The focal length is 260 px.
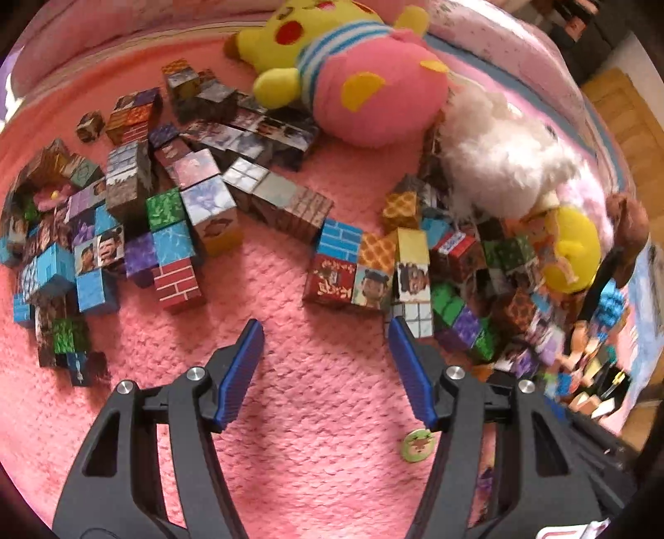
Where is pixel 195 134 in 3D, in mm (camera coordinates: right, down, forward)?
(-84, -80, 131)

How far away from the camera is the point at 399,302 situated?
129 mm

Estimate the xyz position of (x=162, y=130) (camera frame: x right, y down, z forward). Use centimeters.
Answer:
(-11.1, -8.9, 12.8)

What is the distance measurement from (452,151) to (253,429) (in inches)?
7.86

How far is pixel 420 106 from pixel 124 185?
0.565ft

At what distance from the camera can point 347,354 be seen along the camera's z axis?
0.13 metres

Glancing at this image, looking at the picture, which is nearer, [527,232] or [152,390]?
[152,390]

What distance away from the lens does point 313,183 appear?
0.517 feet

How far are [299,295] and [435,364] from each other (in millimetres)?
79

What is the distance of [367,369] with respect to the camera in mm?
132

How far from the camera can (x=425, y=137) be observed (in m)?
0.19

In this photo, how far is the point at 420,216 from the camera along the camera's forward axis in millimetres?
151

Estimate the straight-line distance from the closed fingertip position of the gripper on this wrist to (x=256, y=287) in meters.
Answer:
0.04

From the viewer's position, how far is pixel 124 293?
4.43 inches

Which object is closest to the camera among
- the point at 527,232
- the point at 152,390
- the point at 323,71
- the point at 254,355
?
the point at 152,390

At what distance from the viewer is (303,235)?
13.7 centimetres

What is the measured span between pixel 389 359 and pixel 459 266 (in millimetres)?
66

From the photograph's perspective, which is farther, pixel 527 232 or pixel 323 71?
pixel 527 232

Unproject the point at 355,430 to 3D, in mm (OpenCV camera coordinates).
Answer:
(15, 92, 120)

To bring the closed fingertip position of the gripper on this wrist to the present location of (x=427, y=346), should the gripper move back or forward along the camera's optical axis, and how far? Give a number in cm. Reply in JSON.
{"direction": "back", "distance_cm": 3.8}

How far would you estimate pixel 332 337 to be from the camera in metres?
0.13

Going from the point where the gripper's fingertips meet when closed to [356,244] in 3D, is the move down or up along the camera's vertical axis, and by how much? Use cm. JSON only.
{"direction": "up", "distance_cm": 4.4}

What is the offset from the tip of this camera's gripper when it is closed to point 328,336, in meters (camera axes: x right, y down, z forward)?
(0.000, 0.004, 0.002)

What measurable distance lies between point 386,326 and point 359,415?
2.10 inches

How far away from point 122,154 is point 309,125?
0.12 metres

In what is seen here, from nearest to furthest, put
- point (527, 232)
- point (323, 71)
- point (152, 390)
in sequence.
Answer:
point (152, 390) < point (323, 71) < point (527, 232)
